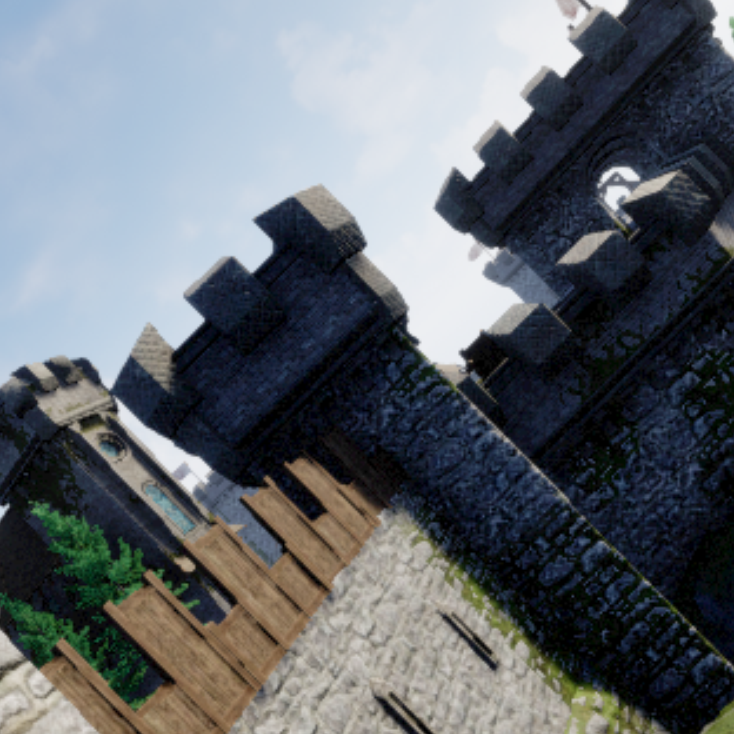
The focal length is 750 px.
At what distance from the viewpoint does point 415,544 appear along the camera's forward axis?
15.8 metres

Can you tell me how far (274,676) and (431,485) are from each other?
871 centimetres

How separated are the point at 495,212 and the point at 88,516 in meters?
26.2

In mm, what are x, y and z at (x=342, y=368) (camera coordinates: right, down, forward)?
(-649, 125, 18195)

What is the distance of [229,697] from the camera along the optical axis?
9.04m

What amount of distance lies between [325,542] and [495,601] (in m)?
5.23

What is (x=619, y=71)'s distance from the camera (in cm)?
3264

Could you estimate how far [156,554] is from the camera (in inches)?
1554

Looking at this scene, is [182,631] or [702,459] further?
[702,459]

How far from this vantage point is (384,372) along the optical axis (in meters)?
18.5

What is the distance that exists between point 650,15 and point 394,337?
20.4m

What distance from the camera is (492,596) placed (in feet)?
54.5

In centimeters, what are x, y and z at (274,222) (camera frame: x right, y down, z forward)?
(-226, -325, 1841)

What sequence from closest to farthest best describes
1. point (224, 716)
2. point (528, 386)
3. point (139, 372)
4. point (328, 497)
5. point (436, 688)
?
point (224, 716)
point (436, 688)
point (328, 497)
point (139, 372)
point (528, 386)

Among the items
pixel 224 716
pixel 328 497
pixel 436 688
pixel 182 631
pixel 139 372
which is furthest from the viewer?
pixel 139 372

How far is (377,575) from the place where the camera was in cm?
1386

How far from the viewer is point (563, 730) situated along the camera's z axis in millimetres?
14427

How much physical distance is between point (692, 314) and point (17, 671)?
24369mm

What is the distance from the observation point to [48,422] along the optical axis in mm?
39543

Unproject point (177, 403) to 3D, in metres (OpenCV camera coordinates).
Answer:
(-4.37, 0.88, 17.01)

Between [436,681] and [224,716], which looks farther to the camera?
[436,681]

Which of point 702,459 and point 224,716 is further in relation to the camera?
point 702,459

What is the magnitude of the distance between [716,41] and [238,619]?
3060 centimetres
